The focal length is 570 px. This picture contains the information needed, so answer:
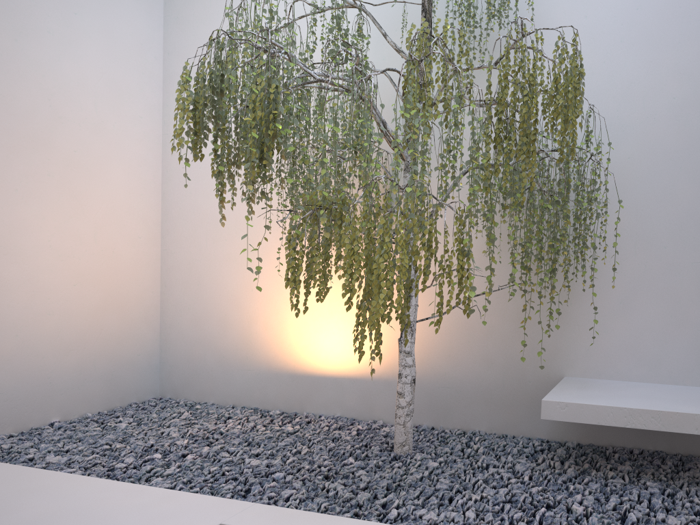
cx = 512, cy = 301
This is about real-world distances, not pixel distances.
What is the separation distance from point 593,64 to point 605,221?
123 cm

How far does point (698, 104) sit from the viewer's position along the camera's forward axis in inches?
132

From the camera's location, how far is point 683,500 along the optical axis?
9.21ft

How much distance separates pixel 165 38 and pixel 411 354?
3.26 m

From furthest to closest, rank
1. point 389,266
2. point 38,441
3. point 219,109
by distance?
point 38,441
point 219,109
point 389,266

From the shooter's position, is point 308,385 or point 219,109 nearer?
point 219,109

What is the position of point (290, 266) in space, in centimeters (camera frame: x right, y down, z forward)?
(-95, -15, 246)

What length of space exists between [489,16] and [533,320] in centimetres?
181

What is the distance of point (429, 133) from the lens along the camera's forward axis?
94.8 inches

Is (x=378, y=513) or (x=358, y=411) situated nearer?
(x=378, y=513)

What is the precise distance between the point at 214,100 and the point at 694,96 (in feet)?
8.27

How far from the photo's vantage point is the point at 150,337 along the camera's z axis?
440 cm

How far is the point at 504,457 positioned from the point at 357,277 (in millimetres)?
1541

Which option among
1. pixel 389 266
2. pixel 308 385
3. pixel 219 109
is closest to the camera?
pixel 389 266

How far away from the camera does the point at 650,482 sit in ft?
9.59

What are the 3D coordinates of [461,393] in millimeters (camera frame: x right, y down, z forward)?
(-327, 614, 3832)

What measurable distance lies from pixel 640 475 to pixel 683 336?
2.82 feet

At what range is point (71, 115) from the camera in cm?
372

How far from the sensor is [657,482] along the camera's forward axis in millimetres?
3015

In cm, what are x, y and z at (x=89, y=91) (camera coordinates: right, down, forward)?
(-284, -140, 383)

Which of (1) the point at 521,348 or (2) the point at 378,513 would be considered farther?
(1) the point at 521,348

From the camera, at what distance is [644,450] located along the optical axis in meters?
3.49

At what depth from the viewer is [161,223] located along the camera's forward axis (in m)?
4.43
